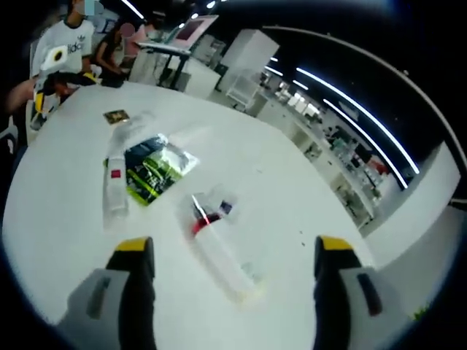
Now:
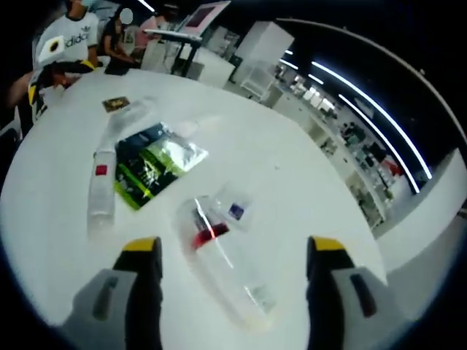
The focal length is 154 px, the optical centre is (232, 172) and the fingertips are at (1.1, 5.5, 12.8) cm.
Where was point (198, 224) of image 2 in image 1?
[196, 216]
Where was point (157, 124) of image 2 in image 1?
[155, 136]
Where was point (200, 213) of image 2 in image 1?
[197, 206]
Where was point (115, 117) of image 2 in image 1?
[118, 129]
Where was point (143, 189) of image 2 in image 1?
[149, 189]
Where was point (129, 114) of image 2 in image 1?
[131, 127]
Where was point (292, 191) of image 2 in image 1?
[275, 192]
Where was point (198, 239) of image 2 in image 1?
[197, 225]
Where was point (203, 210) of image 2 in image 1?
[200, 204]
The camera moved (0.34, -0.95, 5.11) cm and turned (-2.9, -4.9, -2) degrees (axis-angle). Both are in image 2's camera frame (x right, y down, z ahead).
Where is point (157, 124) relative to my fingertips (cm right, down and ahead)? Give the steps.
In image 1: (155, 136)
Lens distortion: large, but it mostly cancels out here
Without the rotation = (155, 136) rotated by (2.9, 4.9, 2) degrees = (171, 127)
Shift in x = 171 - 157 = 14 px
Pixels from centre = 171 - 232 = -61 px
Depth = (focal length * move right - pixels from centre * move ahead) / shift = (154 * 0.34 - (-61) * 5.11) / 14 = (52.36 - (-311.71)) / 14 = 364.07 / 14 = 26.0 cm
Right of the camera ~ -14.4 cm
Down from the camera ~ -9.3 cm
From the fingertips = (right, down, depth) - fingertips = (-14.4, -9.3, 26.0) - (1.1, 5.5, 12.8) = (-15.5, -14.8, 13.2) cm
Between the fingers? no
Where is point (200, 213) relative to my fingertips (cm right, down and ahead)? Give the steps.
In image 1: (197, 206)
Lens distortion: small
Without the rotation = (197, 206) rotated by (2.9, 4.9, 2) degrees = (210, 196)
Shift in y = 196 - 213 = -17 px
Pixels from centre = 196 - 172 = 24 px
Depth = (focal length * move down - pixels from centre * move ahead) / shift = (154 * (-0.95) - 24 * 5.11) / (-17) = (-146.3 - 122.64) / (-17) = -268.94 / (-17) = 15.8 cm
Right of the camera ~ -3.5 cm
Down from the camera ~ 4.4 cm
From the fingertips = (right, down, depth) - fingertips = (-3.5, 4.4, 15.8) - (1.1, 5.5, 12.8) = (-4.6, -1.1, 3.0) cm
Between the fingers? no
